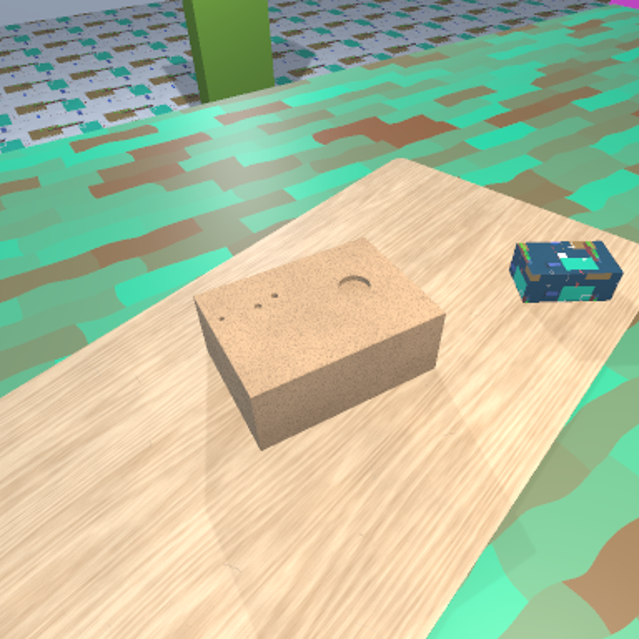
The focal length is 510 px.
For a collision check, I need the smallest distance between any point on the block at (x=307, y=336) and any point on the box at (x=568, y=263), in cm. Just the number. 11.7
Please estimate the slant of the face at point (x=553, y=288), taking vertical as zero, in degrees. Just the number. 0
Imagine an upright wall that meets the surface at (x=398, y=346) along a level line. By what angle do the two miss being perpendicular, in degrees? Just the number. 90
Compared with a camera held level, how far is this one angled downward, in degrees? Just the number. 44
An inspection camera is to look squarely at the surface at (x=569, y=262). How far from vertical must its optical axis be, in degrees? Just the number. 0
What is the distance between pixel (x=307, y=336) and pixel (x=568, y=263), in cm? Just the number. 25.6
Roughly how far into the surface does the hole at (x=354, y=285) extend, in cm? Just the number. 0.5
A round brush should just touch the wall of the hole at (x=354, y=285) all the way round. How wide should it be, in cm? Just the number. 2.5
